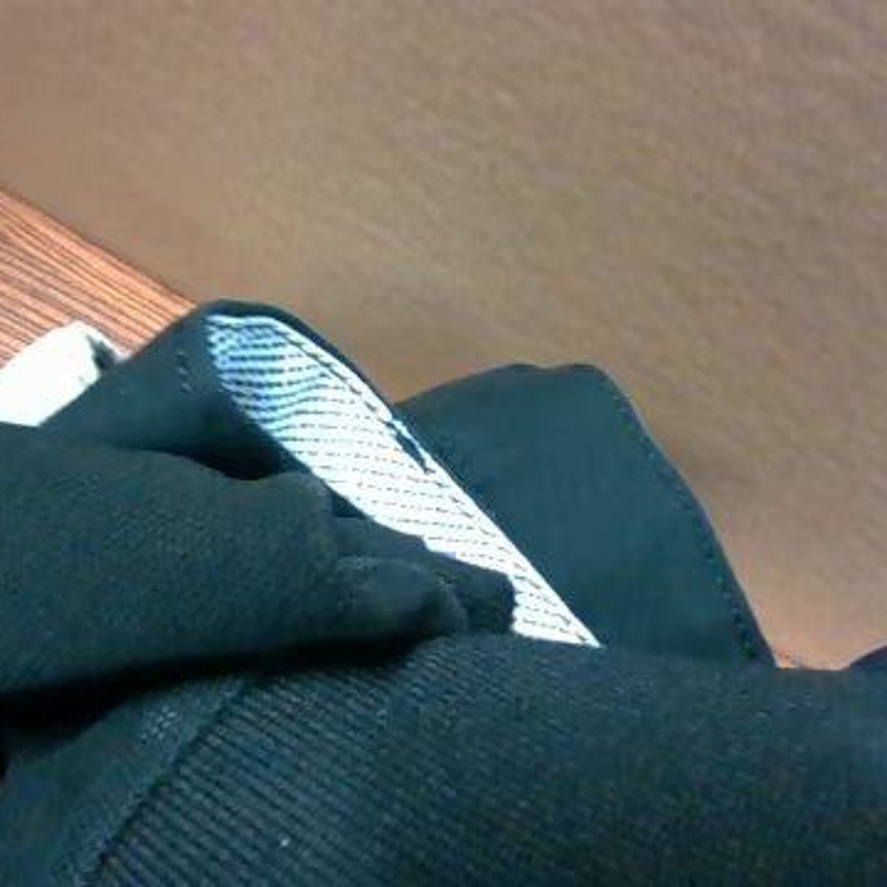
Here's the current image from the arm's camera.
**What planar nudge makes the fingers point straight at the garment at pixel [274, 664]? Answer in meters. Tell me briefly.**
The offset is 0.008 meters left and 0.026 meters up.

